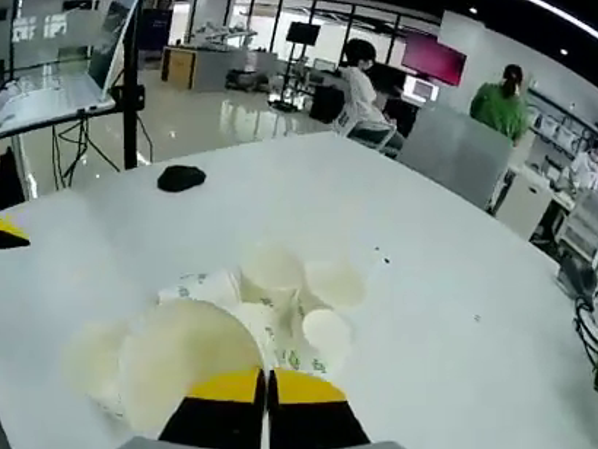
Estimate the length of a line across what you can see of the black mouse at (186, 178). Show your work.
Actual size ~ 9.1 cm
Opposite edges: (159, 178), (204, 178)
Size in pixels = 204 - 159 = 45 px
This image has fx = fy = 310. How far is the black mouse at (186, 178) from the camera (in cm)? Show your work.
Depth = focal length * actual size / size in pixels = 310 * 9.1 / 45 = 62.7 cm
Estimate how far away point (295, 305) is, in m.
0.31
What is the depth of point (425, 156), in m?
1.16
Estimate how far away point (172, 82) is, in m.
4.84
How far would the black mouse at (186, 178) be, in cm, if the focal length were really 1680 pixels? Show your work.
Depth = focal length * actual size / size in pixels = 1680 * 9.1 / 45 = 339.7 cm
